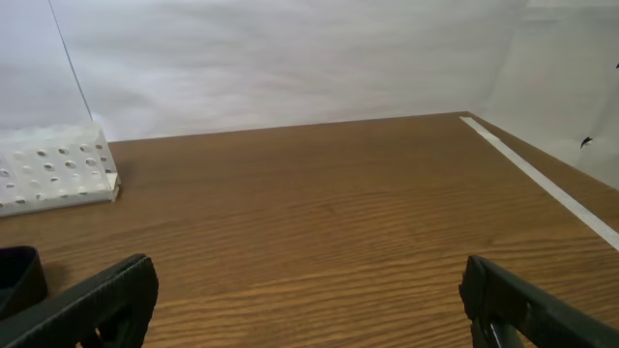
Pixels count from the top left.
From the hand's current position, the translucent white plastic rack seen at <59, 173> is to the left.
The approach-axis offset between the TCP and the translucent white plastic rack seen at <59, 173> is 23.7cm.
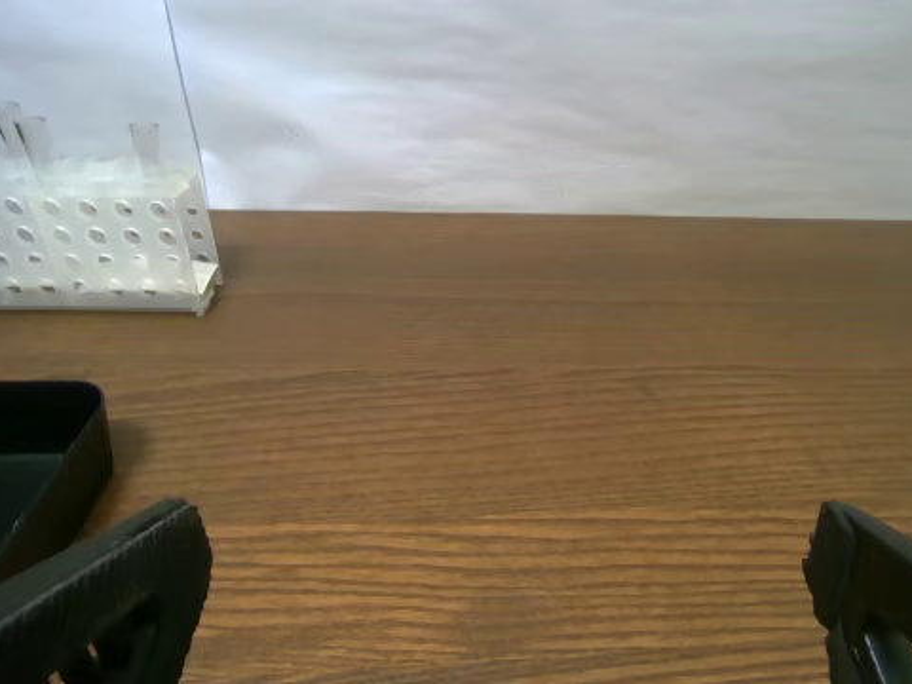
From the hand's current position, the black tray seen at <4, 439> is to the left.
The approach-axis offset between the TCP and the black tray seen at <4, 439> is 15.0cm.
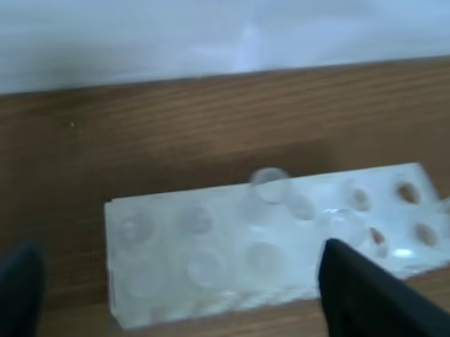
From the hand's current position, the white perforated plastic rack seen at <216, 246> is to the right.
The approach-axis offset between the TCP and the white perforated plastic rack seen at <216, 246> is 7.6cm.
